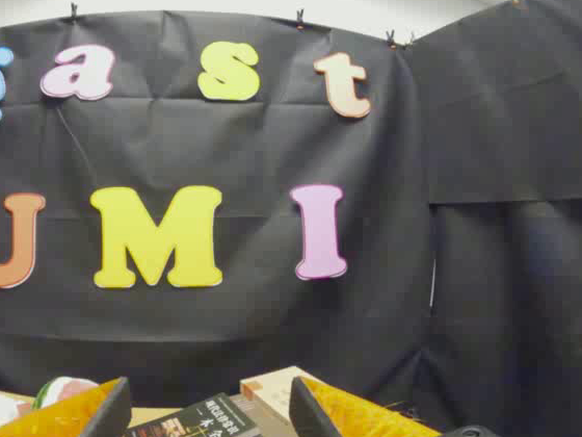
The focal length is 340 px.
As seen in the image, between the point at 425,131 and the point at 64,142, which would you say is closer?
the point at 64,142

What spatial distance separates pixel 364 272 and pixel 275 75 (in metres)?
0.795

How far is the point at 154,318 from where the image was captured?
2.646ft

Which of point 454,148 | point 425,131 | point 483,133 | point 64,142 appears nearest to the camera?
point 64,142

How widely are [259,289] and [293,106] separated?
0.668 metres

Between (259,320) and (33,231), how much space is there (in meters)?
0.704

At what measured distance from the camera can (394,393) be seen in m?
1.010

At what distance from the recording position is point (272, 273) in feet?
3.049

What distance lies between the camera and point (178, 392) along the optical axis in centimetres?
79.2

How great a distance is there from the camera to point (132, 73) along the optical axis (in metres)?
0.878

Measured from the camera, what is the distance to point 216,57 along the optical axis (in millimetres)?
988

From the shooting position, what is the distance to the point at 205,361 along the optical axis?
829 mm

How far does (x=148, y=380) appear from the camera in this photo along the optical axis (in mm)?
769

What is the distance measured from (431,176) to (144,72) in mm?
1057

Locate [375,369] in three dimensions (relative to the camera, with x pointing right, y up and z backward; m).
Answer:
(0.310, -0.568, -0.996)

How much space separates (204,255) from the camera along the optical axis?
88.1cm

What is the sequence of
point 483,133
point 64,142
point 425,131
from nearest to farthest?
point 64,142, point 483,133, point 425,131

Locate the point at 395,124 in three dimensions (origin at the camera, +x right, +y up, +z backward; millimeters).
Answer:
(399, 394, -1156)

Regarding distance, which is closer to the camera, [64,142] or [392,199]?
[64,142]

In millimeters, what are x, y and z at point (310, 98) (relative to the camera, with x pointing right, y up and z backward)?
(81, 465, -1076)

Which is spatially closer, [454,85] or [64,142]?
[64,142]

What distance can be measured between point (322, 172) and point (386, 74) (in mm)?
602

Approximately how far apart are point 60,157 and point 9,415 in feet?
2.632
